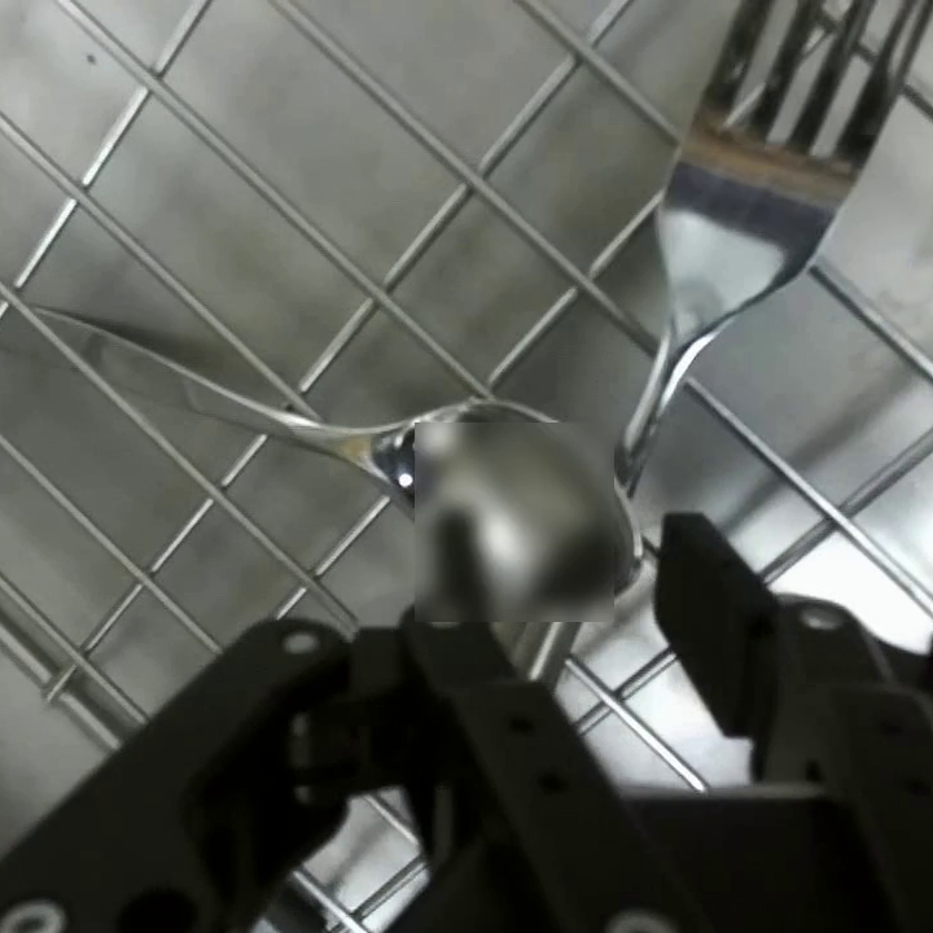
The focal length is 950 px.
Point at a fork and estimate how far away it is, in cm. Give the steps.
Location: (722, 218)
Edges: (664, 198), (811, 259)
Size in the image = √((811 - 664)² + (259 - 198)²) = 159 px
Physical size ≈ 2.4 cm
Depth = focal length × physical size / size in the image = 950 × 2.4 / 159 = 14.3 cm
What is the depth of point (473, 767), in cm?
9.1
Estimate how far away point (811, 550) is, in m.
0.177
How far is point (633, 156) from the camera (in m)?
0.173
